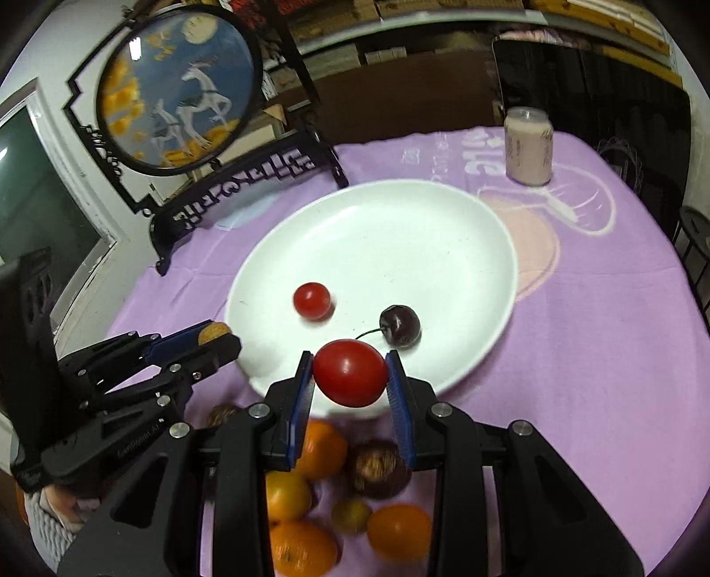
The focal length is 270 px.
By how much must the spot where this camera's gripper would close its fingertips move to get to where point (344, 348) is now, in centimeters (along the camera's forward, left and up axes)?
(-1.9, 0.4, 1.3)

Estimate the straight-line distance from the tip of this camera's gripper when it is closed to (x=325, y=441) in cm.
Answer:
5.3

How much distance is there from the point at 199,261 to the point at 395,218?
0.318 metres

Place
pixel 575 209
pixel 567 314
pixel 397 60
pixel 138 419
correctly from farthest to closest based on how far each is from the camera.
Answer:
1. pixel 397 60
2. pixel 575 209
3. pixel 567 314
4. pixel 138 419

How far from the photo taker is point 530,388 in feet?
0.466

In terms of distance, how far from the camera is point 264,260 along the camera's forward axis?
0.938 feet

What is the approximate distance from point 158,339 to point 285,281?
0.152 meters

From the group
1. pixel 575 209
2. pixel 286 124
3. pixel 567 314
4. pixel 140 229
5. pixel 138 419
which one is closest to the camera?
pixel 138 419

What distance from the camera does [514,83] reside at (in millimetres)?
576

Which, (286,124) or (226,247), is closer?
(226,247)

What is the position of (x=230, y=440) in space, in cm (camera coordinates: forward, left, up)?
(6.1, 3.3, -4.1)

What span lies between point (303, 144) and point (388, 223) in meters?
0.240

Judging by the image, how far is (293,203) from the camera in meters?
0.411

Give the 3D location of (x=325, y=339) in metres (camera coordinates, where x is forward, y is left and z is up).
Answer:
(0.219, 0.021, -0.040)

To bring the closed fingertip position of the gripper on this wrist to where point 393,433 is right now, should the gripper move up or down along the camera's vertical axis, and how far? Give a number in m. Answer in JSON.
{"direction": "down", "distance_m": 0.057}

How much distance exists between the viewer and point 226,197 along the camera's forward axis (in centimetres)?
44.3

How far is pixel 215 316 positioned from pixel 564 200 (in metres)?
0.427

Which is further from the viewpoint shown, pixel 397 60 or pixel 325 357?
pixel 397 60

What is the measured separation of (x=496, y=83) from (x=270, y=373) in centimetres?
107.0

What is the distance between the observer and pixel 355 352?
4.24 inches

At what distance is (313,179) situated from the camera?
449mm

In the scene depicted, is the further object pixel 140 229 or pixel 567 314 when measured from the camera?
pixel 140 229

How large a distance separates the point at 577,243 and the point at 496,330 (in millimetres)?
154

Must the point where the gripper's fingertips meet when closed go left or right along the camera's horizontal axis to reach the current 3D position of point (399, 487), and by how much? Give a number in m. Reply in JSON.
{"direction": "right", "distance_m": 0.026}

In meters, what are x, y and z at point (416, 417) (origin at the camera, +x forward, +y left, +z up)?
(0.076, -0.020, -0.039)

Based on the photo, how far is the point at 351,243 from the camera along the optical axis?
0.946 ft

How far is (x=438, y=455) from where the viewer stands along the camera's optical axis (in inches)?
2.43
